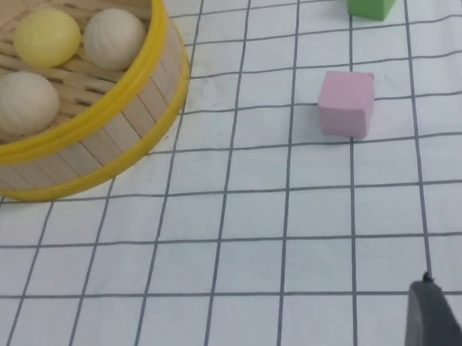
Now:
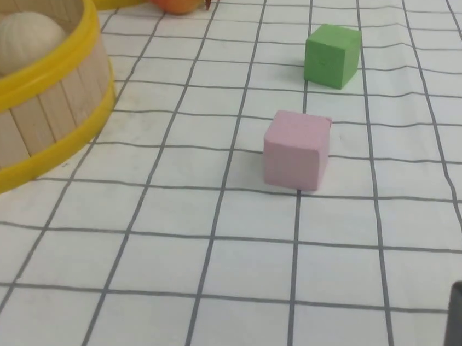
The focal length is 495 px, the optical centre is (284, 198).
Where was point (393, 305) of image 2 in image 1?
[431, 231]
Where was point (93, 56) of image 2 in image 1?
[167, 43]
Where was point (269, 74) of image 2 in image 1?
[316, 14]
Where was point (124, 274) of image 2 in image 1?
[229, 226]
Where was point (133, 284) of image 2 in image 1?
[237, 233]
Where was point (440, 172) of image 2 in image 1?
out of view
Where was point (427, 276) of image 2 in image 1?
[458, 205]
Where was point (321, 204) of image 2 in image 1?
[371, 149]
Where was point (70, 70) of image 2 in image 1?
[154, 65]
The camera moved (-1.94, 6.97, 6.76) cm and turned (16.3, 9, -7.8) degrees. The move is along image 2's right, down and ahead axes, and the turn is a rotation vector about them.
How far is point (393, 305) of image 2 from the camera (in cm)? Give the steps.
In image 1: (431, 231)
Lens distortion: small
Corrected for the turn = (431, 231) rotated by (-16.3, -9, 7.8) degrees = (340, 391)
Shift in y = 391 - 305 = 86 px
Pixels from centre = 391 - 198 = 193 px
Depth = (focal length * move down - pixels from centre * move ahead) / shift = (495 * 6.97 - 193 * 6.76) / 86 = (3450.15 - 1304.68) / 86 = 2145.47 / 86 = 24.9 cm
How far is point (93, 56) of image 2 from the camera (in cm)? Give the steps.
In image 1: (167, 43)
Lens distortion: small
Corrected for the turn = (167, 43) rotated by (-16.3, -9, 7.8) degrees = (102, 165)
Shift in y = 165 - 56 = 109 px
Pixels from centre = 165 - 198 = -33 px
Depth = (focal length * move down - pixels from centre * move ahead) / shift = (495 * 6.97 - (-33) * 6.76) / 109 = (3450.15 - (-223.08)) / 109 = 3673.23 / 109 = 33.7 cm
